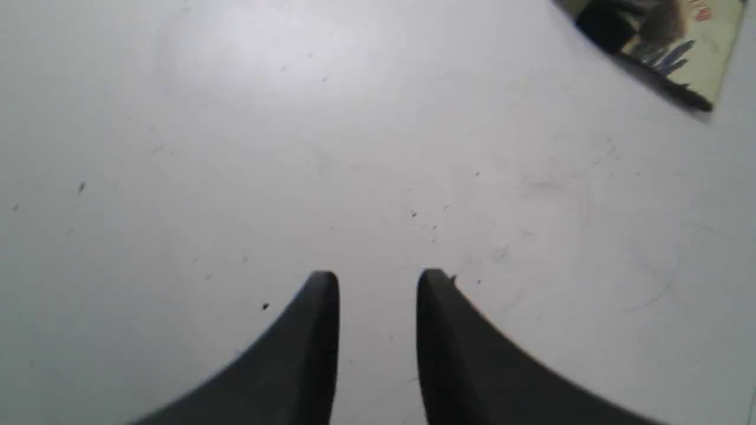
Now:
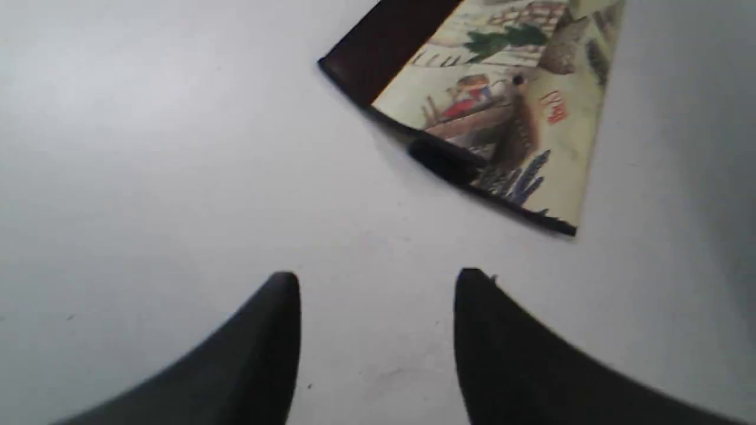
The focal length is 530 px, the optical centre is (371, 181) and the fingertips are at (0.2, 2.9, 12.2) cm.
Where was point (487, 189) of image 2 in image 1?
[638, 59]
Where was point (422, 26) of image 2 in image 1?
out of view
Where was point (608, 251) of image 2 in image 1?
[739, 136]
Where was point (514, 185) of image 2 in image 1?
[661, 59]
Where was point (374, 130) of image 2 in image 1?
[550, 2]
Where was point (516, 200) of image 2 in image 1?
[662, 71]
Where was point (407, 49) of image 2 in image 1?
out of view
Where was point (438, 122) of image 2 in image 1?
out of view
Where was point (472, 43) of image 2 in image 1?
out of view
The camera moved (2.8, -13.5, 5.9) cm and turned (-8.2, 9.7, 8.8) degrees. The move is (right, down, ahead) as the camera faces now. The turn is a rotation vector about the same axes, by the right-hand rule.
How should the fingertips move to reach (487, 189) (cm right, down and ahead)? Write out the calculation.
Match in image 1: (638, 59)
Lens distortion: small
With the camera's turn undone = (638, 59) rotated by (8.2, -9.7, -8.8) degrees = (517, -46)
Disparity in y = -46 - 189 = -235 px
Pixels from centre = -46 - 181 = -227 px
Depth = (focal length * move down - pixels from centre * move ahead) / disparity = (530 * (-13.5) - (-227) * 5.9) / (-235) = (-7155 - (-1339.3)) / (-235) = -5815.7 / (-235) = 24.7 cm
Right of the camera = (x - centre x) * depth / focal length = (487 - 371) * 24.7 / 530 = 5.4 cm
Down from the camera = (y - centre y) * depth / focal length = (189 - 181) * 24.7 / 530 = 0.4 cm
From the fingertips = (right, down, depth) - fingertips = (5.4, 0.4, 24.7) - (0.2, 2.9, 12.2) = (5.2, -2.5, 12.5) cm
If I closed now, would that point be between the fingertips? no
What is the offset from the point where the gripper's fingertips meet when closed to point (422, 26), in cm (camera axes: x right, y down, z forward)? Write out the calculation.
Match in image 1: out of view, so can't triangulate
Depth ≈ 25.0 cm
Right of the camera = (x - centre x) * depth / focal length = (422 - 371) * 25.0 / 530 = 2.4 cm
Down from the camera = (y - centre y) * depth / focal length = (26 - 181) * 25.0 / 530 = -7.3 cm
From the fingertips = (right, down, depth) - fingertips = (2.4, -7.3, 25.0) - (0.2, 2.9, 12.2) = (2.2, -10.2, 12.8) cm
If I closed now, would that point be between the fingertips? no
